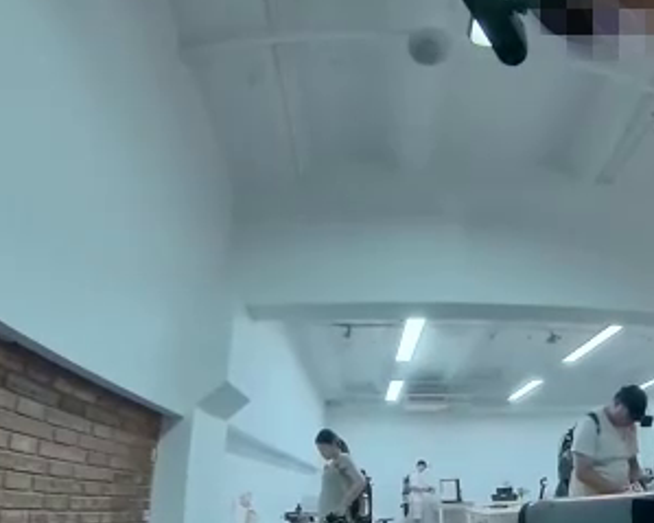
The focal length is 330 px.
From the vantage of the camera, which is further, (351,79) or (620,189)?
(620,189)

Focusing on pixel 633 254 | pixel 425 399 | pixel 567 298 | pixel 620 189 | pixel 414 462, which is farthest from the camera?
pixel 425 399

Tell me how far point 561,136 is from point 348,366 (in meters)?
3.959

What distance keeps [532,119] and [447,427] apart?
466.6 centimetres

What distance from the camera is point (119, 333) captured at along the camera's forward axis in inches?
46.61

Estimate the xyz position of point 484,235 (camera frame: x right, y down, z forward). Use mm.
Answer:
(1051, -220, 2156)

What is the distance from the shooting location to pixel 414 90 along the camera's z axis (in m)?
2.165

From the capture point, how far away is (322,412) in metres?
5.175

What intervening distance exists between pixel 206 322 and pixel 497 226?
199.0 cm

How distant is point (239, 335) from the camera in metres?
1.889

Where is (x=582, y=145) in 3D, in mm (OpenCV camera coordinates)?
(1919, -1044, 2237)

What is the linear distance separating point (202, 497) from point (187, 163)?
71.41 inches

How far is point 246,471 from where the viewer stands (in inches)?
98.49

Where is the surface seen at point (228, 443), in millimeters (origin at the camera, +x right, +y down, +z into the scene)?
(-850, 1430, 2377)

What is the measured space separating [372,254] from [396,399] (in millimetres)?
3927

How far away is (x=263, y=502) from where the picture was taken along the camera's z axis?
270.8 centimetres

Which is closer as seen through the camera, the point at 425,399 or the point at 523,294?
the point at 523,294

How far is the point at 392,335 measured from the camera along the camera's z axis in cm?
405.3

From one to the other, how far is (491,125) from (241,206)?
188.8 cm

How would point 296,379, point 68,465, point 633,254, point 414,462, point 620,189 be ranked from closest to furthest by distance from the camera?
point 68,465
point 633,254
point 620,189
point 296,379
point 414,462

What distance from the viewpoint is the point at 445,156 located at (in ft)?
8.320

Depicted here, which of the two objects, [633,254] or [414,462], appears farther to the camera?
[414,462]

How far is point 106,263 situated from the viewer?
3.826ft
